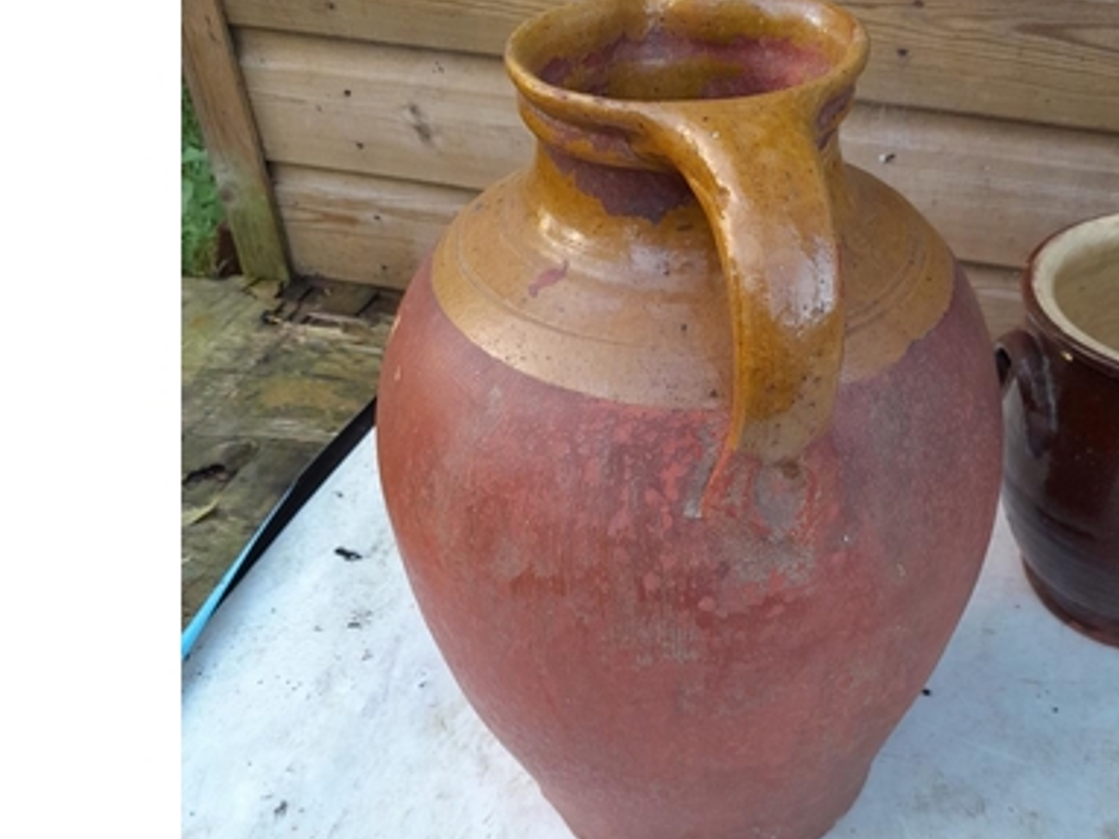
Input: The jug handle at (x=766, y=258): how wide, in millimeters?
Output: roughly 41 millimeters
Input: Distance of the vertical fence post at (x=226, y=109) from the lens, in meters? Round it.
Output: About 1.43 meters from the camera.
